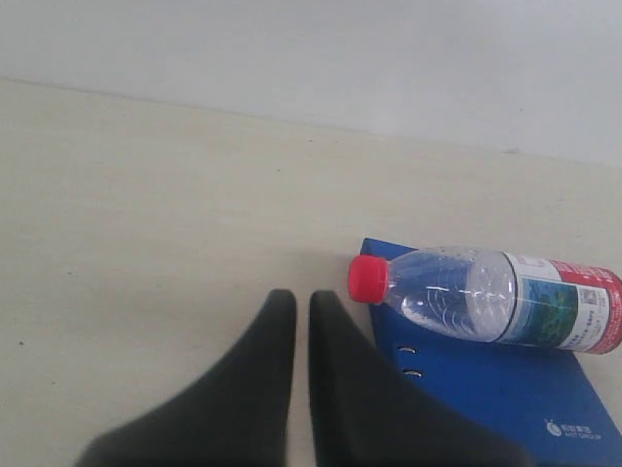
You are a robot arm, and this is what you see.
- camera distance difference the surface at (x=472, y=136) vs the surface at (x=45, y=203): 25 cm
- range to the surface at (x=541, y=417): 33 cm
- foreground pick, the surface at (x=515, y=232) vs the surface at (x=177, y=439): the surface at (x=177, y=439)
- distance from camera to the surface at (x=515, y=385): 35 cm
